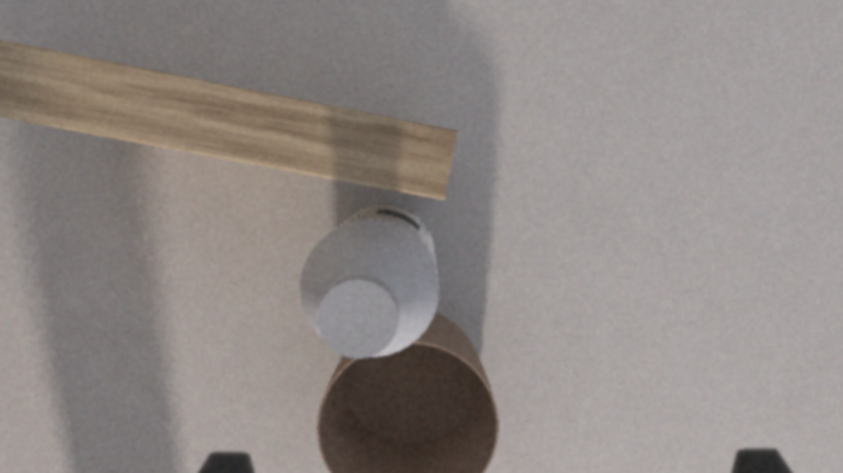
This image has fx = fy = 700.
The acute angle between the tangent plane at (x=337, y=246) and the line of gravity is 25°.
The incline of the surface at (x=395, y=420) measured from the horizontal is 0°.
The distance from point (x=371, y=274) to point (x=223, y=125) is 9 centimetres.
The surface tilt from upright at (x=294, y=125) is 90°.
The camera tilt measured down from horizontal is 84°.
